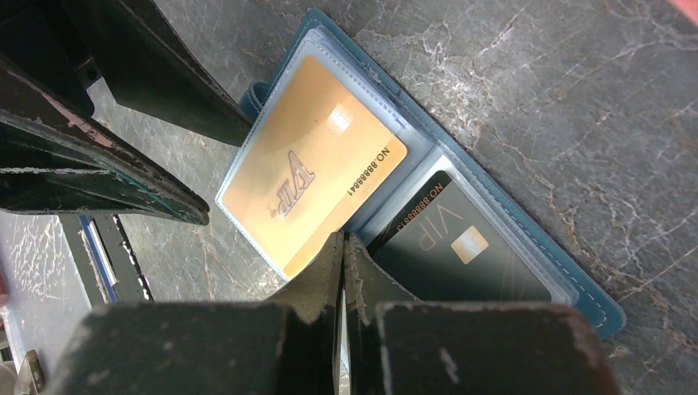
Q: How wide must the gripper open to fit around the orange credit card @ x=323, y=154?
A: around 5.6 cm
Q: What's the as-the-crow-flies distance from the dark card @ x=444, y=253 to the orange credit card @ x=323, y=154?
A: around 5.9 cm
